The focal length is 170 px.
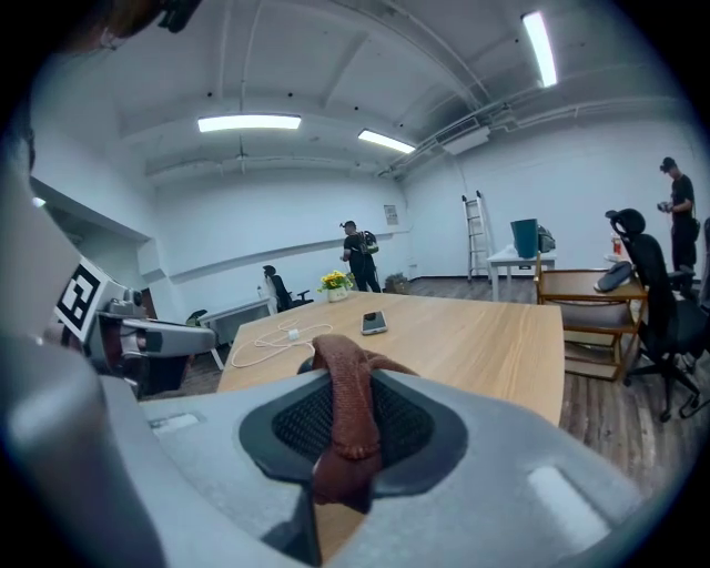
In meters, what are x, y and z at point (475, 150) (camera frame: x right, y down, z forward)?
(2.504, -2.838, 2.526)

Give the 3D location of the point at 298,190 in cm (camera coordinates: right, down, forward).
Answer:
(-111.2, -181.6, 288.7)

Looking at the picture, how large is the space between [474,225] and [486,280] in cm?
119.0

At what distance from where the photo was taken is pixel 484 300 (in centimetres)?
219.4

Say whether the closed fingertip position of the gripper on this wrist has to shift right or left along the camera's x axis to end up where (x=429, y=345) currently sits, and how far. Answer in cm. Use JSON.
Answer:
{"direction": "right", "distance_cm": 17.3}

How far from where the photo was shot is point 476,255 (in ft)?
10.349

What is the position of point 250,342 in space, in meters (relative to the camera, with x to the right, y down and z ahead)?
(-0.434, 0.235, 0.596)

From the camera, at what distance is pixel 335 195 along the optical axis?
3.286m

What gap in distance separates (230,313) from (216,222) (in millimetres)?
1625

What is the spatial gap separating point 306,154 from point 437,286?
147.36 inches

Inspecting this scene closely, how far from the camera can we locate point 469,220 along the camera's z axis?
310.6 cm

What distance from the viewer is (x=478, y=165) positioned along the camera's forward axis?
2.603 metres

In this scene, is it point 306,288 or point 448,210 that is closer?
point 306,288

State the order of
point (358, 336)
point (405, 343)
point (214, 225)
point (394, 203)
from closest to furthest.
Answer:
point (405, 343) → point (358, 336) → point (214, 225) → point (394, 203)

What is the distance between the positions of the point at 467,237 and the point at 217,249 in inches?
186.74

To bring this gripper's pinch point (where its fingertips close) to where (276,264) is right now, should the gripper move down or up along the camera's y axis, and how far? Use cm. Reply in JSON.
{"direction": "up", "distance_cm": 40.6}

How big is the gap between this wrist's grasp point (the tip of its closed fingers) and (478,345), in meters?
0.331

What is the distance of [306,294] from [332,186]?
2.306m

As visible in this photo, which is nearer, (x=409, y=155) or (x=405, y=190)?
(x=409, y=155)

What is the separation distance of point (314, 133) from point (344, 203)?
1.497 metres

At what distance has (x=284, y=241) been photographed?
9.256 ft

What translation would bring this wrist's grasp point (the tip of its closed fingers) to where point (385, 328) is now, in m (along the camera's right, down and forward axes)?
(0.091, 0.077, 0.369)

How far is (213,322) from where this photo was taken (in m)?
2.229

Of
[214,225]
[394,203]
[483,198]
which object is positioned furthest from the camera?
[394,203]

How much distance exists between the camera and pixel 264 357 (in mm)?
450

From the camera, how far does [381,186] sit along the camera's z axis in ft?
12.894

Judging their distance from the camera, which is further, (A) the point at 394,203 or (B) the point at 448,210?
(A) the point at 394,203
